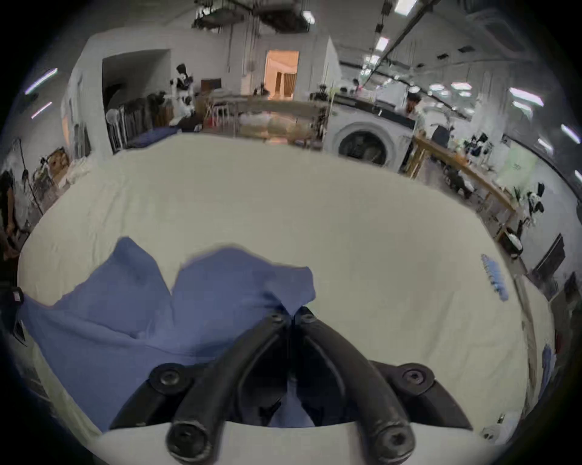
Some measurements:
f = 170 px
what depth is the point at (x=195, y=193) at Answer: about 36.6 cm
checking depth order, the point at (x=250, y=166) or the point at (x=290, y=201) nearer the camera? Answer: the point at (x=290, y=201)
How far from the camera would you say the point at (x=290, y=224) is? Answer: about 32.8 cm
